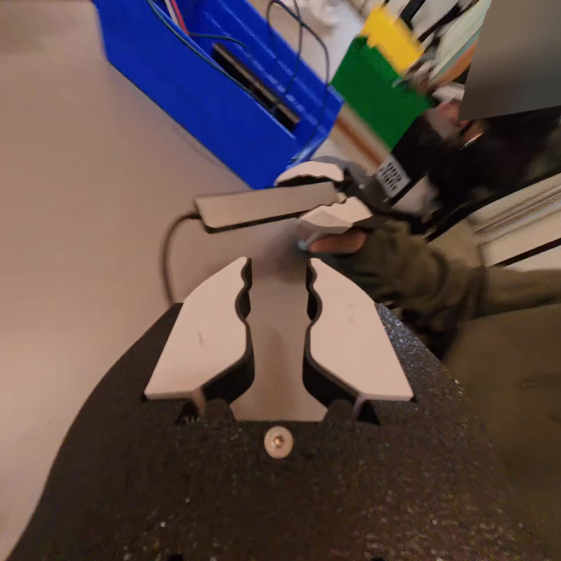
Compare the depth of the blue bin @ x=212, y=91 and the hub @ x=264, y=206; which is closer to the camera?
The hub is the nearer one.
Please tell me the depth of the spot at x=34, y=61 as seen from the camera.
Depth: 25.7 cm.
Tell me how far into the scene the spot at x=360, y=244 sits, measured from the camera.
Depth: 29.4 cm.
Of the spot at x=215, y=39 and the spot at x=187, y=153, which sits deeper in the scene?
Looks like the spot at x=215, y=39.
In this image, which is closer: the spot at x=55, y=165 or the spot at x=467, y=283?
Looks like the spot at x=55, y=165.
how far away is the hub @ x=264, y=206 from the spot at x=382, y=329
It's about 13.6 cm.
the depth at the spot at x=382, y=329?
About 8.1 cm.
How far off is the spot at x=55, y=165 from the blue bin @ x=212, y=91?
About 18.0 cm apart.
